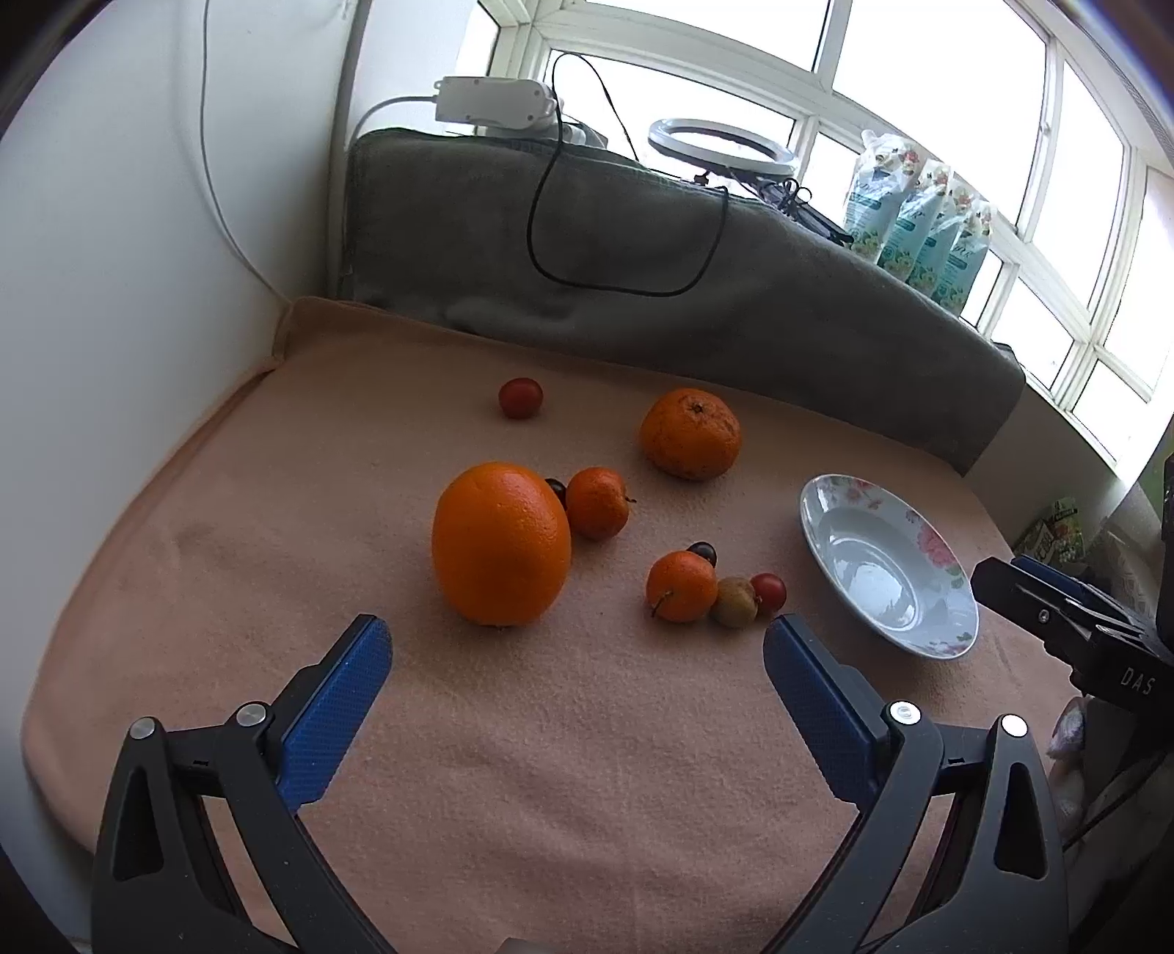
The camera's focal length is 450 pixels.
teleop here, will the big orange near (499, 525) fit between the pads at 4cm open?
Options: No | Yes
No
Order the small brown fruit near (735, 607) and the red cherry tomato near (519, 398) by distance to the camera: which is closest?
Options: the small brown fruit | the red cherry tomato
the small brown fruit
